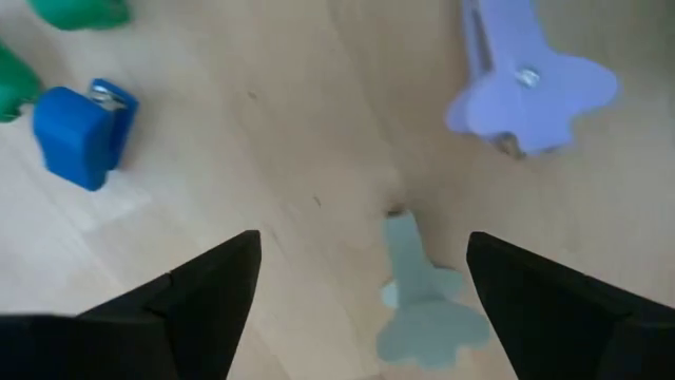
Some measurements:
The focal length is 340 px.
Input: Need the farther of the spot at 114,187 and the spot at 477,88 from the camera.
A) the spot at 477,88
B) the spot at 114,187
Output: B) the spot at 114,187
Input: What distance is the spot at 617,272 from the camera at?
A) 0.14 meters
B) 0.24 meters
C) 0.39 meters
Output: A) 0.14 meters
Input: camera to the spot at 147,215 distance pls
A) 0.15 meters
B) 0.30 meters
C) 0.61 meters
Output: A) 0.15 meters
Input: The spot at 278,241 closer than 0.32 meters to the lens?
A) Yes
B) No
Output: A) Yes
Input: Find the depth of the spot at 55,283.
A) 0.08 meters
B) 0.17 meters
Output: B) 0.17 meters
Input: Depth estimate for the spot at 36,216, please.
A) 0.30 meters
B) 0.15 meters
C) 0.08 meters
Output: B) 0.15 meters
